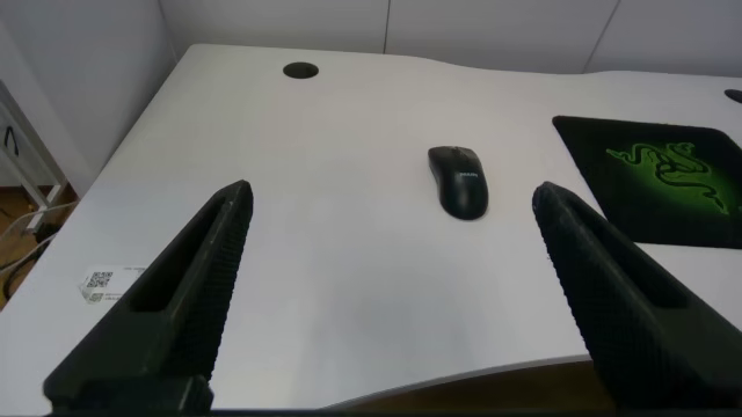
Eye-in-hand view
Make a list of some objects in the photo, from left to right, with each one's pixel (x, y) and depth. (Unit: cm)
black computer mouse: [458, 172]; 40.9 cm
black green mouse pad: [657, 183]; 46.3 cm

